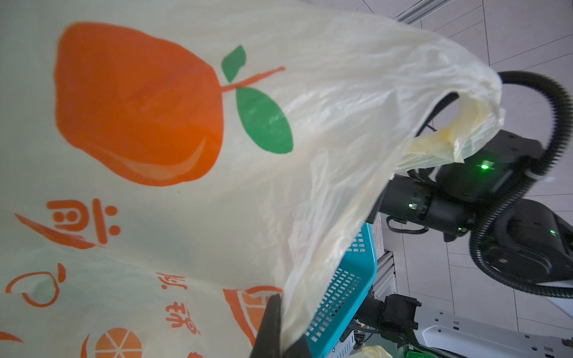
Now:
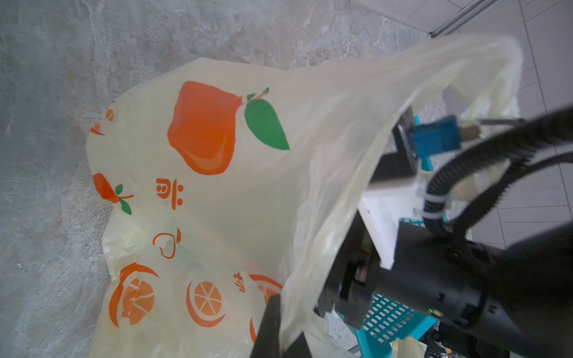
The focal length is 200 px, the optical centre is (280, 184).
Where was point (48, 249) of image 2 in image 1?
out of view
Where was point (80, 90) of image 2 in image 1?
out of view
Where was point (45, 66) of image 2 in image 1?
out of view
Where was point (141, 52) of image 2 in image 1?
out of view
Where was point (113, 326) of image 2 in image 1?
out of view
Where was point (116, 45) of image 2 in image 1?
out of view
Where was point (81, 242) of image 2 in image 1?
out of view
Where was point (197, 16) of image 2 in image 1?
out of view
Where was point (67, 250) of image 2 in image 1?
out of view
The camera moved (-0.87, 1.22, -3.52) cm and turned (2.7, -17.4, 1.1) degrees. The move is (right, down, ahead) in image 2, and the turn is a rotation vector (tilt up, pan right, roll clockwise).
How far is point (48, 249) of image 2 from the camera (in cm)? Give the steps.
Same point in image 1: out of view, so can't triangulate
Estimated depth ≈ 21.6 cm
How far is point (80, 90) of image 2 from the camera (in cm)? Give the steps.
Same point in image 1: out of view, so can't triangulate
Estimated depth ≈ 24.3 cm
